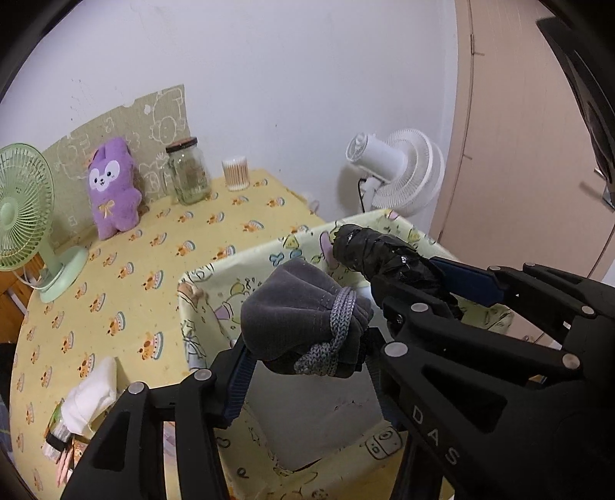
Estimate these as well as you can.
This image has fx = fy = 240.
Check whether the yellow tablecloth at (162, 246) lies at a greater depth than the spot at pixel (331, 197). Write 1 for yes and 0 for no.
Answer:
0
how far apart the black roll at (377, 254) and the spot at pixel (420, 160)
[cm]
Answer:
55.8 centimeters.
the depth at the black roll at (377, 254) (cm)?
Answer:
14.0 centimeters.
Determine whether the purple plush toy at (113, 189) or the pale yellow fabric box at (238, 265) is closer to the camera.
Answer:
The pale yellow fabric box.
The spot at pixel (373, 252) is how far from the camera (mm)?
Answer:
142 millimeters.
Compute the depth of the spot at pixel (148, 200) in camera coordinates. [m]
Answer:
0.495 meters.
